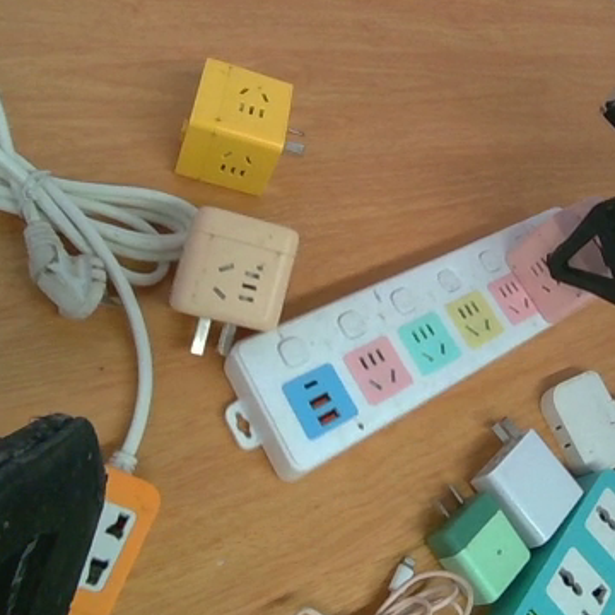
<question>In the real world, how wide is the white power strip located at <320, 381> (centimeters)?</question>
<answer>7.8 centimeters.</answer>
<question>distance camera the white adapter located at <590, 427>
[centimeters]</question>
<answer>45.6 centimeters.</answer>
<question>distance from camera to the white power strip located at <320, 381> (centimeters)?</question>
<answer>37.5 centimeters.</answer>
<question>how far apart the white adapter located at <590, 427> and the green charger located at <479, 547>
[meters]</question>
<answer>0.130 meters.</answer>
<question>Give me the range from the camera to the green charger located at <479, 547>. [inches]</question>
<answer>14.4 inches.</answer>
